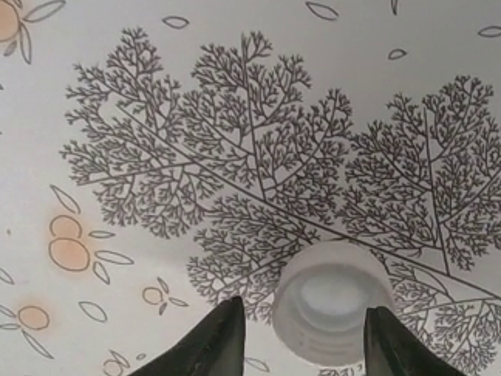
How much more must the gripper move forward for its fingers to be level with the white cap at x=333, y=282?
1.1 cm
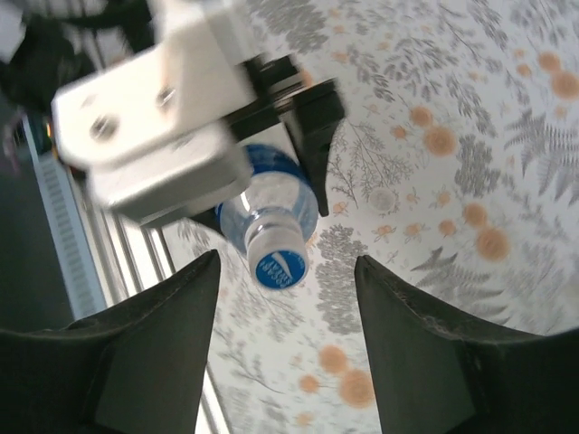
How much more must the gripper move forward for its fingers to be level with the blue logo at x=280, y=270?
1.0 cm
